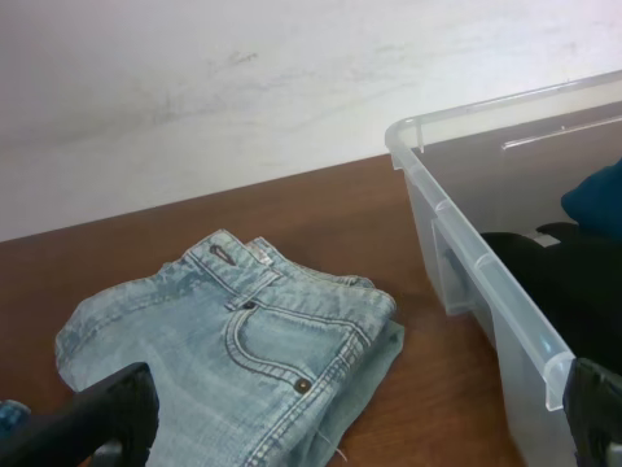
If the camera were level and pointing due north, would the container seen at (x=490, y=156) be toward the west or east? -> East.
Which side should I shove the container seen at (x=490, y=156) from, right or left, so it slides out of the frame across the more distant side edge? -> Right.
